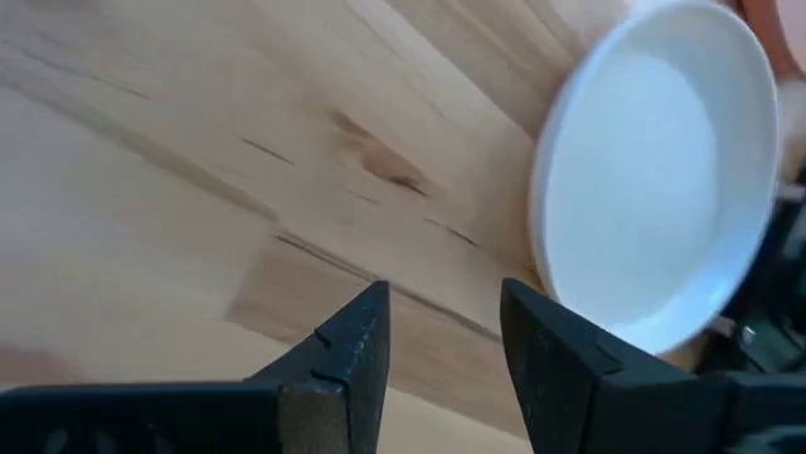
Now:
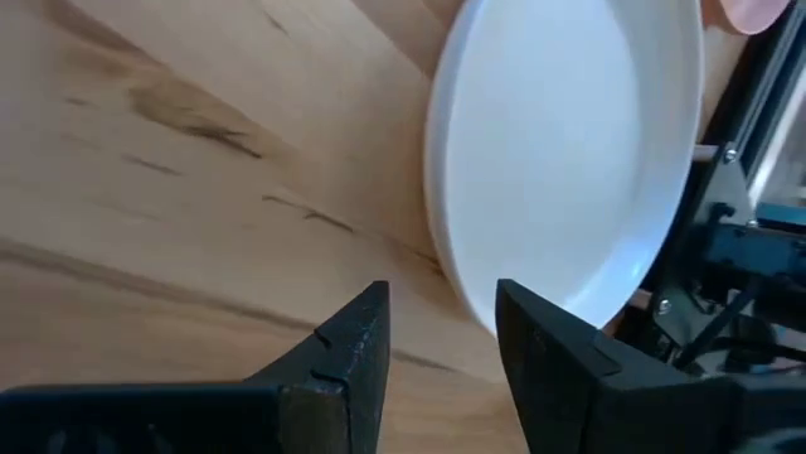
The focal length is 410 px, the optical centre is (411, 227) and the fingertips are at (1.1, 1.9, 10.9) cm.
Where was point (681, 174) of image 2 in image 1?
[761, 213]
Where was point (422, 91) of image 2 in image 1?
[529, 151]
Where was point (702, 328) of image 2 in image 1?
[792, 359]
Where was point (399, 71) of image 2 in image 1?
[514, 138]
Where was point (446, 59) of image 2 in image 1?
[548, 129]
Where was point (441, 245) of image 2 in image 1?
[540, 261]
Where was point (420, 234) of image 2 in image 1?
[524, 251]
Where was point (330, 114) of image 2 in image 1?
[468, 167]
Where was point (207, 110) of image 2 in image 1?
[402, 168]
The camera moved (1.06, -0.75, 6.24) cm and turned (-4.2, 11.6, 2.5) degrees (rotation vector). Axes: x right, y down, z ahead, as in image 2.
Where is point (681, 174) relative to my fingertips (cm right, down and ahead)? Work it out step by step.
Same point in image 1: (761, 213)
Lens distortion: small
With the camera's turn undone = (761, 213) rotated by (4.2, -11.6, -2.5) degrees = (637, 175)
Parallax in x = 637 - 681 = -44 px
Pixels from centre = 637 - 411 = 226 px
Depth = (focal length * move right - pixels from centre * move ahead) / parallax = (410 * 1.06 - 226 * 6.24) / (-44) = (434.6 - 1410.24) / (-44) = -975.64 / (-44) = 22.2 cm
Right of the camera ~ 14.8 cm
Down from the camera ~ -2.9 cm
From the fingertips = (right, down, depth) - fingertips = (14.8, -2.9, 22.2) - (1.1, 1.9, 10.9) = (13.7, -4.8, 11.3) cm
Between the fingers? no
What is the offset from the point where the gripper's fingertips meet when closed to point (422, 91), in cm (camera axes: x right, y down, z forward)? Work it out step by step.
Same point in image 1: (529, 151)
Lens distortion: small
With the camera's turn undone = (529, 151) rotated by (4.2, -11.6, -2.5) degrees = (440, 119)
Parallax in y = 119 - 91 = 28 px
Pixels from centre = 119 - 227 = -108 px
Depth = (focal length * move down - pixels from centre * move ahead) / parallax = (410 * (-0.75) - (-108) * 6.24) / 28 = (-307.5 - (-673.92)) / 28 = 366.42 / 28 = 13.1 cm
Right of the camera = (x - centre x) * depth / focal length = (422 - 411) * 13.1 / 410 = 0.4 cm
Down from the camera = (y - centre y) * depth / focal length = (91 - 227) * 13.1 / 410 = -4.3 cm
From the fingertips = (right, down, depth) - fingertips = (0.4, -4.3, 13.1) - (1.1, 1.9, 10.9) = (-0.7, -6.2, 2.2) cm
Between the fingers? no
